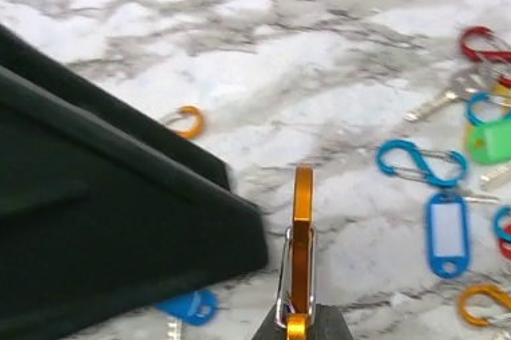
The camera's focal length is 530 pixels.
If this photo were cut into a left photo and a right photo, which one, left or right, would the green tag @ (496,141) mostly be missing from? left
Measuring x from the photo's centre, increasing to the left, is the green tag @ (496,141)'s horizontal error positive or negative? negative
To retreat from the blue key tag @ (447,213), should a gripper at the image's centre head left or right in the picture? left
Compared with panning left, does panning the camera right carry more or less chance of the blue key tag @ (447,213) blocking the middle of the view? more
